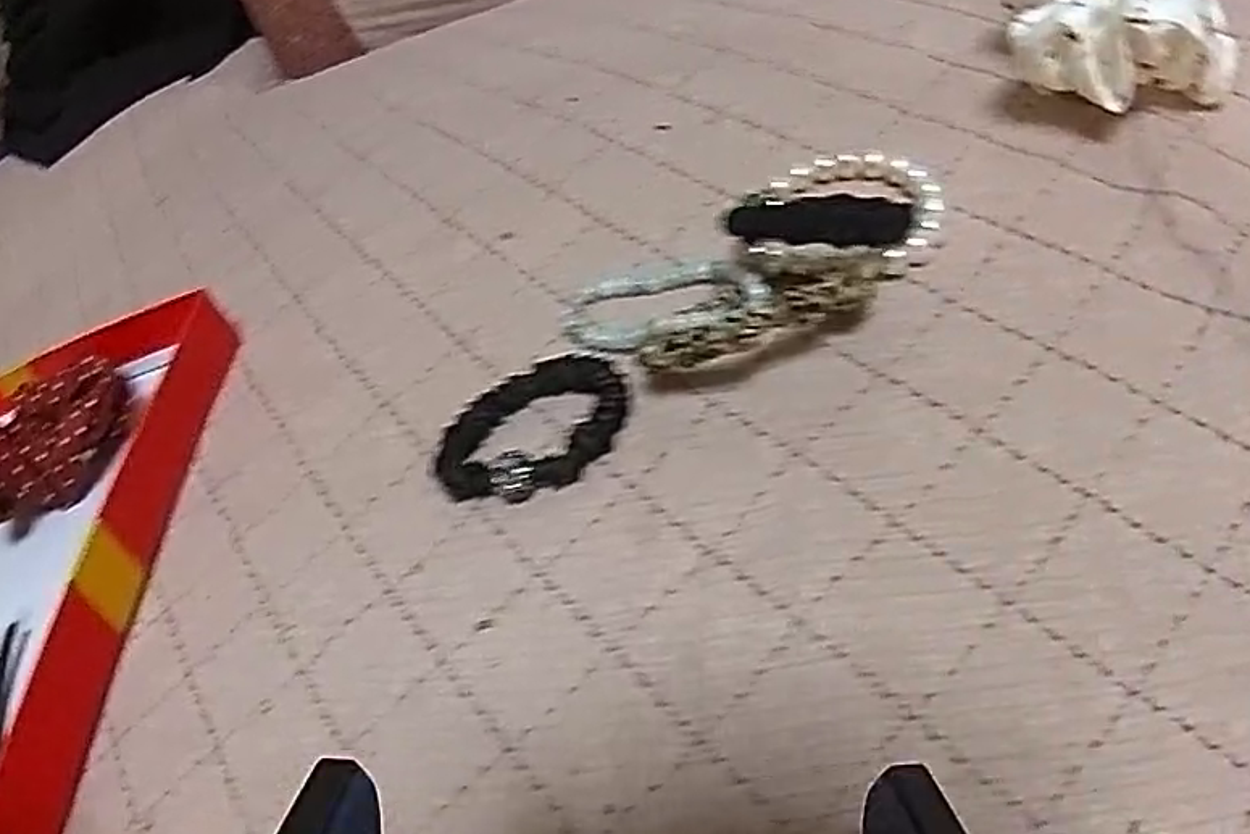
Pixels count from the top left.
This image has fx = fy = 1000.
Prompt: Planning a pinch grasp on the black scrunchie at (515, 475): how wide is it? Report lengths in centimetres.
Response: 6.1 cm

